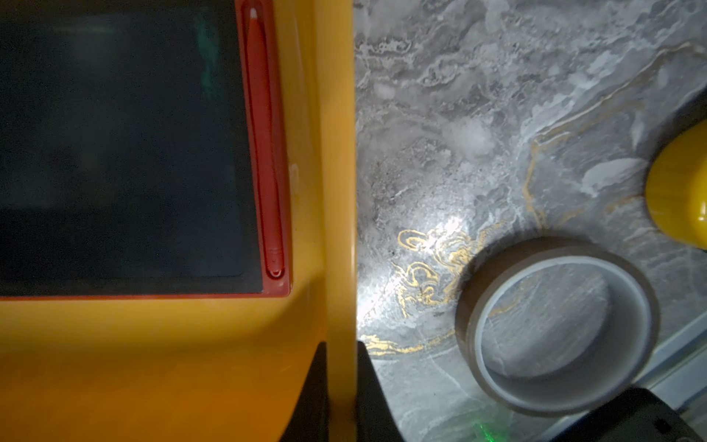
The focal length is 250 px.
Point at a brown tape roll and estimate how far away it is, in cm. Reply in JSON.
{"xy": [580, 387], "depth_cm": 13.8}
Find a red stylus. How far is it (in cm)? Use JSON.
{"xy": [256, 52], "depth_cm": 11.5}
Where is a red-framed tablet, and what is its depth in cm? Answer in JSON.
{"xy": [168, 221], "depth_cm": 13.8}
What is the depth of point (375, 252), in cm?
13.6
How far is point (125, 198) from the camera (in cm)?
13.6
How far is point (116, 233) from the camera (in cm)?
14.2
